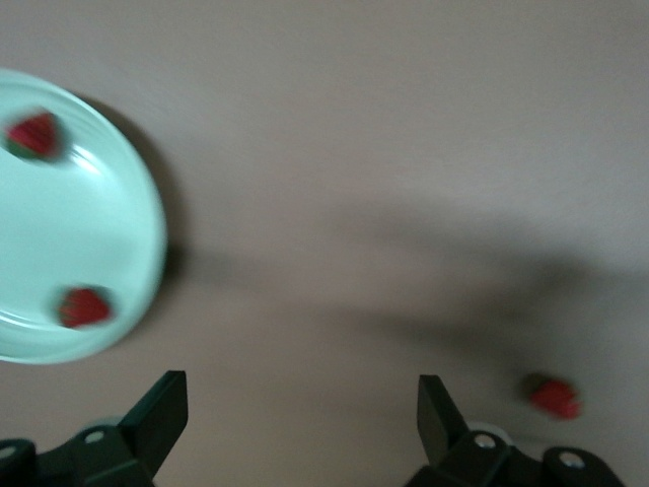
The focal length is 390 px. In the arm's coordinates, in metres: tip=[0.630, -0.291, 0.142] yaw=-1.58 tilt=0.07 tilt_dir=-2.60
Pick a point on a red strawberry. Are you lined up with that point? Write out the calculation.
Red strawberry: pixel (82, 306)
Going straight down, the gripper lands at: (307, 300)
Error right in the image ~ -0.161 m
Error up in the image ~ 0.006 m
Image right, in the arm's axes = (cos(yaw), sin(yaw)) = (cos(-1.58), sin(-1.58)) = (-0.009, -1.000)
Image up, in the arm's axes = (-sin(yaw), cos(yaw)) = (1.000, -0.009)
Move = error right * image right + error up * image up = -0.161 * (-0.009, -1.000) + 0.006 * (1.000, -0.009) = (0.007, 0.161) m
Goal = tip + move = (0.630, -0.291) + (0.007, 0.161) = (0.637, -0.130) m
Distance to move = sqrt(0.007**2 + 0.161**2) = 0.161 m
Lined up (within 0.02 m)? 0.161 >= 0.02, so no
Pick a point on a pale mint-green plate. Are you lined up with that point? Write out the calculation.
Pale mint-green plate: pixel (82, 217)
Going straight down, the gripper lands at: (307, 300)
Error right in the image ~ -0.164 m
Error up in the image ~ 0.068 m
Image right, in the arm's axes = (cos(yaw), sin(yaw)) = (cos(-1.58), sin(-1.58)) = (-0.009, -1.000)
Image up, in the arm's axes = (-sin(yaw), cos(yaw)) = (1.000, -0.009)
Move = error right * image right + error up * image up = -0.164 * (-0.009, -1.000) + 0.068 * (1.000, -0.009) = (0.069, 0.163) m
Goal = tip + move = (0.630, -0.291) + (0.069, 0.163) = (0.699, -0.128) m
Distance to move = sqrt(0.069**2 + 0.163**2) = 0.177 m
Lined up (within 0.02 m)? 0.177 >= 0.02, so no
